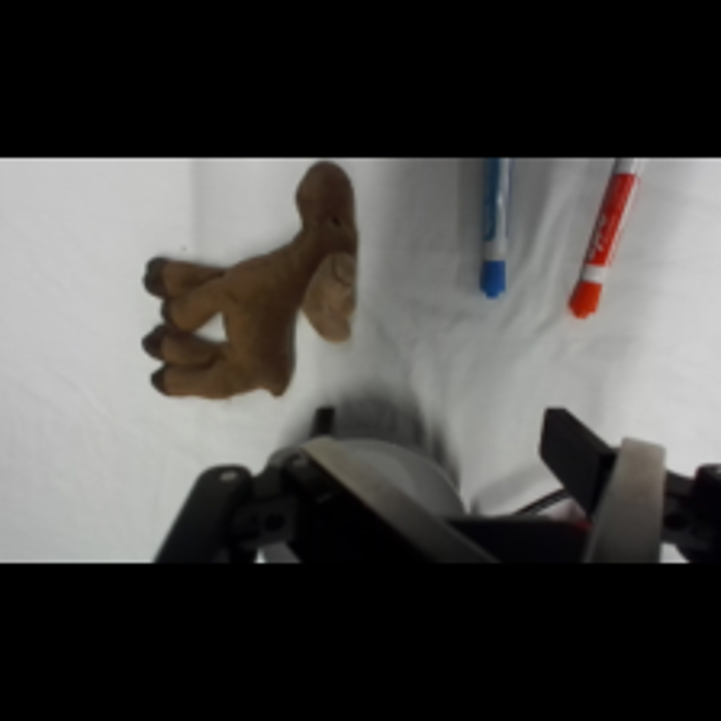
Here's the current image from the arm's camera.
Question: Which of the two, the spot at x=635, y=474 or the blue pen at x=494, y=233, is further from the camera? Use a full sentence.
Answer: Ranking the spot at x=635, y=474 and the blue pen at x=494, y=233 by depth, the farther comes out as the blue pen at x=494, y=233.

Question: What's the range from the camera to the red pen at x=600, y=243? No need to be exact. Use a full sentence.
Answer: From the lens, the red pen at x=600, y=243 is about 0.30 m away.

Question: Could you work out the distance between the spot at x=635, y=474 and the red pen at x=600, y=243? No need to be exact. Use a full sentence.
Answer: Measured in 3D, the distance from the spot at x=635, y=474 to the red pen at x=600, y=243 is 0.26 m.

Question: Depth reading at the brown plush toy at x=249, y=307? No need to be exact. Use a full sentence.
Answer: Relative to the camera, the brown plush toy at x=249, y=307 sits at a depth of 0.28 m.

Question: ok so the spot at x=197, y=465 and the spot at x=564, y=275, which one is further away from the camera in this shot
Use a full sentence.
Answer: Measured from the camera, the farther of the spot at x=197, y=465 and the spot at x=564, y=275 is the spot at x=197, y=465.

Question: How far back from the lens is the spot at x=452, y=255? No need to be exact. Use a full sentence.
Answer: From the look of it, the spot at x=452, y=255 is 0.32 m from the camera.

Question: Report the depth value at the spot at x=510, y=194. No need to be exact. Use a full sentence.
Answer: The spot at x=510, y=194 lies at roughly 0.30 m from the camera.

